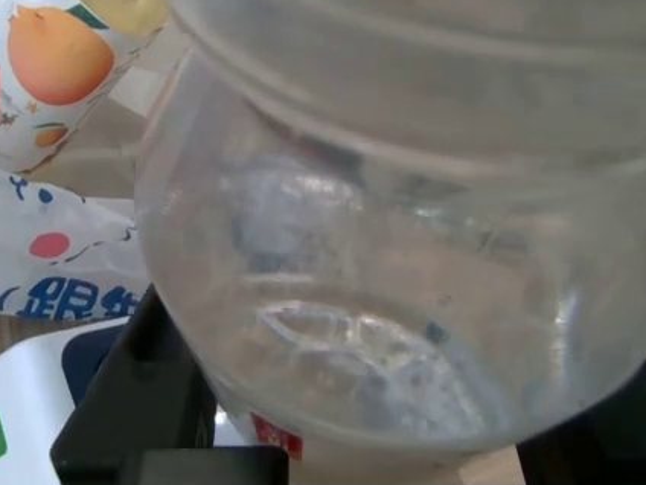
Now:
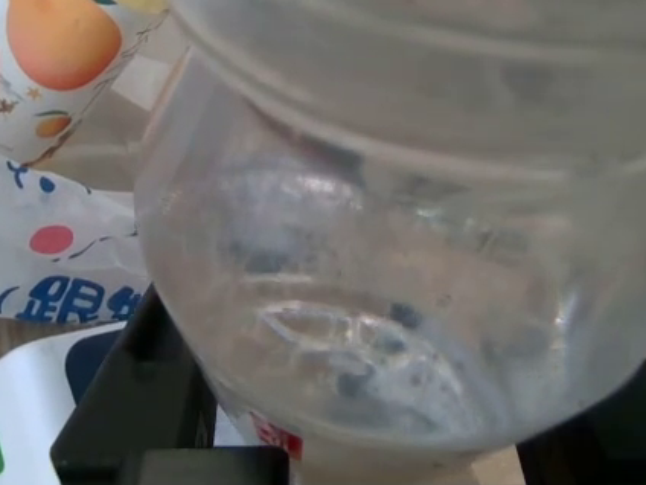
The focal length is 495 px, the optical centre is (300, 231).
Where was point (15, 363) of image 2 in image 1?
[17, 357]
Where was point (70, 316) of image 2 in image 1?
[67, 313]
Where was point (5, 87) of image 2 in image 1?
[6, 102]
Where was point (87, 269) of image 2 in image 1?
[81, 271]
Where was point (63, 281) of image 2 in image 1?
[60, 281]
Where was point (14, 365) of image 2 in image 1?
[16, 359]
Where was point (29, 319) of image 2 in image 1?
[29, 316]
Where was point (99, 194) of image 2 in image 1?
[93, 202]
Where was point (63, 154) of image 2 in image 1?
[60, 160]
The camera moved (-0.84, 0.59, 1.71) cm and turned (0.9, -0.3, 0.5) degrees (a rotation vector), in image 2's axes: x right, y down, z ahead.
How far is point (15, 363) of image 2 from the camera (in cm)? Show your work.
Match in image 1: (17, 357)
Lens distortion: small
Without the rotation = (17, 357) rotated by (-0.9, 0.3, -0.5) degrees = (20, 367)
Shift in x = 20 − 15 = 5 px, too small to triangulate
Depth by eye ≈ 15.1 cm
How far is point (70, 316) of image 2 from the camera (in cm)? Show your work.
Match in image 1: (67, 313)
Lens distortion: small
Without the rotation = (67, 313) rotated by (-0.9, 0.3, -0.5) degrees = (70, 323)
Shift in y = 323 − 316 = 7 px, too small to triangulate
Depth by eye ≈ 20.5 cm
